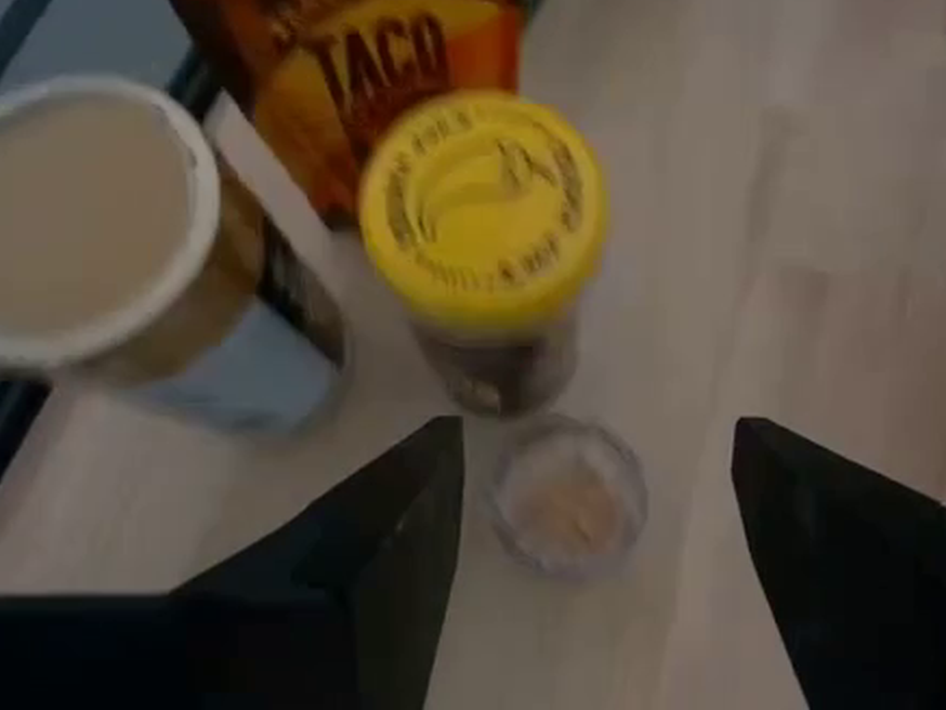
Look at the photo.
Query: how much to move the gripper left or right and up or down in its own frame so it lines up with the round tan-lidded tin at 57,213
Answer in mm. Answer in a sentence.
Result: Aligning the claw with the round tan-lidded tin at 57,213 in gripper coordinates takes 100 mm left and 31 mm up.
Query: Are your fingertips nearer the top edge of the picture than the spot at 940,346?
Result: No.
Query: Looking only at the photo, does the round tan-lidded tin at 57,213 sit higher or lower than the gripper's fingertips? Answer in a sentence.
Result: The round tan-lidded tin at 57,213 is higher in the photo.
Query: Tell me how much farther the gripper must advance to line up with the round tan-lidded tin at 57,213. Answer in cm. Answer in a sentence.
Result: Along where the gripper points, the separation between its tips and the round tan-lidded tin at 57,213 is 3.3 cm.
